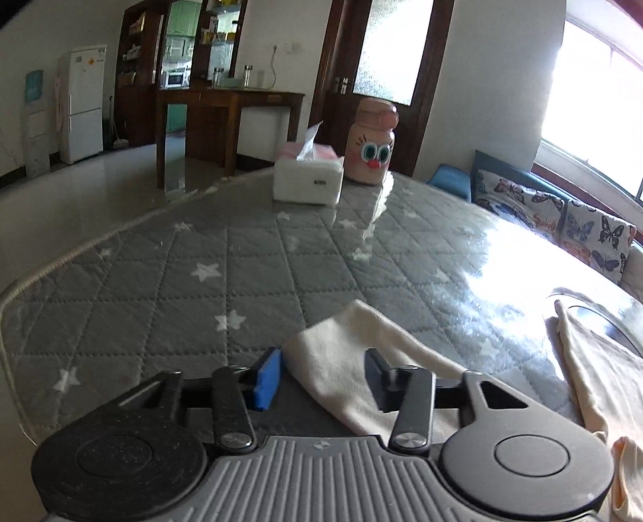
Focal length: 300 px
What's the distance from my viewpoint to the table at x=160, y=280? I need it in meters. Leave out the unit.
0.21
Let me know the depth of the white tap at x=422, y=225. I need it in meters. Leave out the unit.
Can't see any white tap
